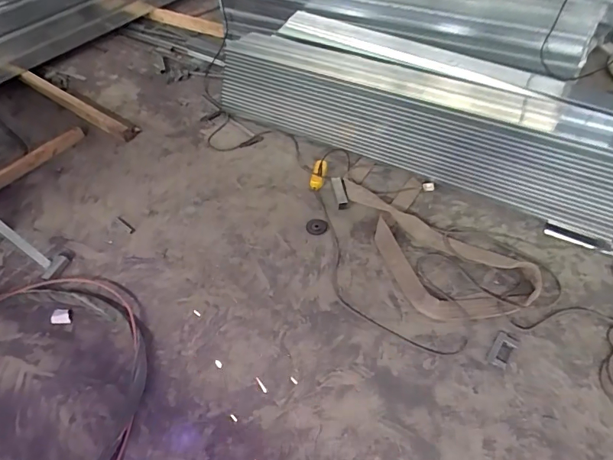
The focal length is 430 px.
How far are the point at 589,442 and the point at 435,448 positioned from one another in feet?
1.344

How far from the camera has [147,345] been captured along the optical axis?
1385mm

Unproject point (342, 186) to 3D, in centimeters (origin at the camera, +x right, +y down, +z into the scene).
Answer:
(14.5, -17.9, 173.3)

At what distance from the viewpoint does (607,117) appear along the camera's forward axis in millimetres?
1505

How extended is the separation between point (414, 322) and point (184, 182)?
1096 mm

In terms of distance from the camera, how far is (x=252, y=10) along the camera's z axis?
184.9 cm

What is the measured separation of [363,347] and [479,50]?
1.129 m

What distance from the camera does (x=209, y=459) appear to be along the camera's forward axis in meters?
1.148

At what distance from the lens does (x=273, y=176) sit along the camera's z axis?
190.1 centimetres

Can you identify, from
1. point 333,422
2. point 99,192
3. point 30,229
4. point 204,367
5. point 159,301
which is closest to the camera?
point 333,422

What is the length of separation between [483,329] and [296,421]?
2.107ft

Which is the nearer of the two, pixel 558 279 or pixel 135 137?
pixel 558 279

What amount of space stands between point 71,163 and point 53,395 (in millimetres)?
1101

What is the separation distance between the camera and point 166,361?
4.385ft

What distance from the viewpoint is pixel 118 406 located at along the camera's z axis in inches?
49.36

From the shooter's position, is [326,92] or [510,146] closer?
[510,146]

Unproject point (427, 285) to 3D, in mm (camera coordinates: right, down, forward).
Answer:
(411, 188, 1445)

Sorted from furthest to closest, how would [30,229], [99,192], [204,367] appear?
[99,192] → [30,229] → [204,367]

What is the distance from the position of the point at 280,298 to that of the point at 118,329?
1.764ft

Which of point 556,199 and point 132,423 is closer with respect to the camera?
point 132,423

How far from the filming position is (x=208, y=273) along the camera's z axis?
1552 mm

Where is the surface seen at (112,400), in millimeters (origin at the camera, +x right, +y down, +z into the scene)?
(-580, 509, 1274)

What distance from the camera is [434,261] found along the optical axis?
1.533 m
